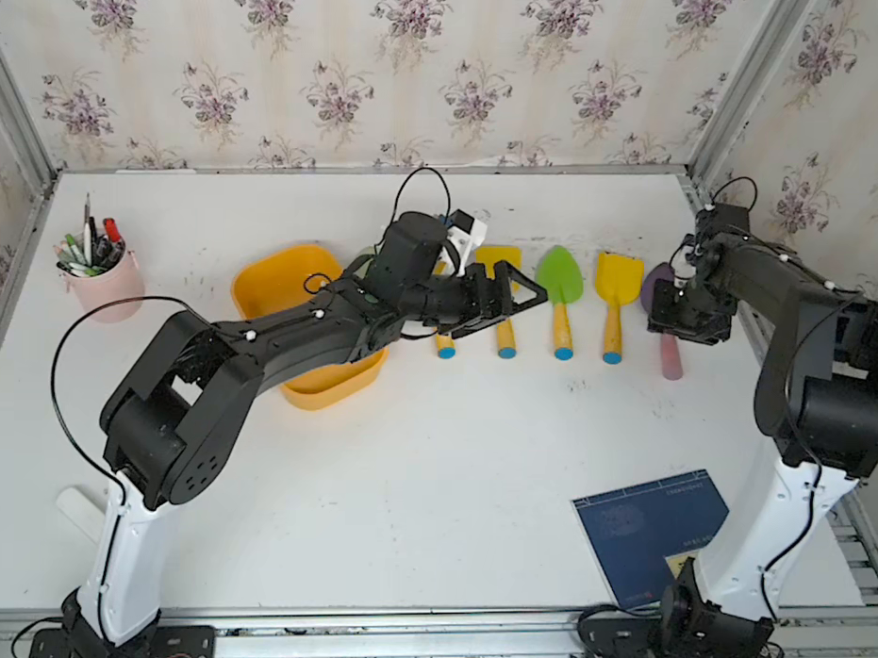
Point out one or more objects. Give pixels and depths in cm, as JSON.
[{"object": "blue booklet", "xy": [629, 532], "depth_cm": 83.5}]
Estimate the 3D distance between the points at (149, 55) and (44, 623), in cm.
78.4
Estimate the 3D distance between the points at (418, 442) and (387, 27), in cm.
61.9
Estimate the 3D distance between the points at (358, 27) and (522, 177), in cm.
41.9
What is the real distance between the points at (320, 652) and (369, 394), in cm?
31.4
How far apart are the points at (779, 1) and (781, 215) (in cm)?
32.4
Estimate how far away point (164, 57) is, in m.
1.10
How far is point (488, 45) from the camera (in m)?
1.10
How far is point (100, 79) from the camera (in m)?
1.12
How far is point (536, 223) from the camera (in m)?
1.17
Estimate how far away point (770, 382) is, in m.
0.57
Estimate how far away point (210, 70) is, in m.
1.12
